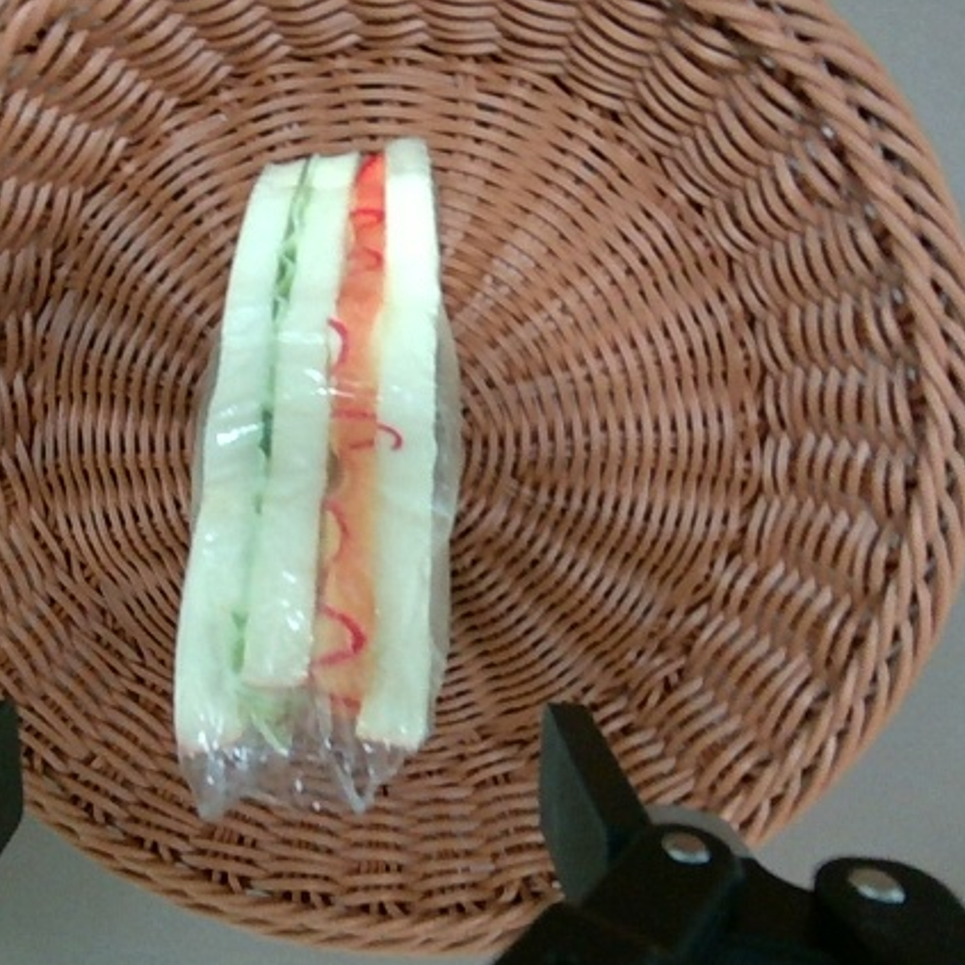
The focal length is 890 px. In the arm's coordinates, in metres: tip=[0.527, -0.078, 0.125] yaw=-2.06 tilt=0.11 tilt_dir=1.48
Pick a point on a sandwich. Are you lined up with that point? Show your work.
Sandwich: pixel (315, 482)
Going straight down, the gripper lands at: (287, 717)
Gap right in the picture ≈ 0.003 m
Gap up in the picture ≈ 0.039 m
Picture right, in the arm's axes = (cos(yaw), sin(yaw)) = (cos(-2.06), sin(-2.06)) = (-0.470, -0.883)
Picture up, in the arm's axes = (-sin(yaw), cos(yaw)) = (0.883, -0.470)
Move = gap right * picture right + gap up * picture up = 0.003 * (-0.470, -0.883) + 0.039 * (0.883, -0.470) = (0.033, -0.021) m
Goal = tip + move = (0.527, -0.078) + (0.033, -0.021) = (0.560, -0.099) m
Distance to move = sqrt(0.033^2 + (-0.021)^2) = 0.039 m
Lined up (within 0.02 m)? 0.039 >= 0.02, so no
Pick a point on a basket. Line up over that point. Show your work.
Basket: pixel (712, 311)
Going straight down, the gripper lands at: (287, 717)
Gap right in the picture ≈ 0.104 m
Gap up in the picture ≈ 0.066 m
Picture right, in the arm's axes = (cos(yaw), sin(yaw)) = (cos(-2.06), sin(-2.06)) = (-0.470, -0.883)
Picture up, in the arm's axes = (-sin(yaw), cos(yaw)) = (0.883, -0.470)
Move = gap right * picture right + gap up * picture up = 0.104 * (-0.470, -0.883) + 0.066 * (0.883, -0.470) = (0.009, -0.123) m
Goal = tip + move = (0.527, -0.078) + (0.009, -0.123) = (0.536, -0.201) m
Distance to move = sqrt(0.009^2 + (-0.123)^2) = 0.123 m
Lined up before the move (within 0.02 m)? 0.123 >= 0.02, so no
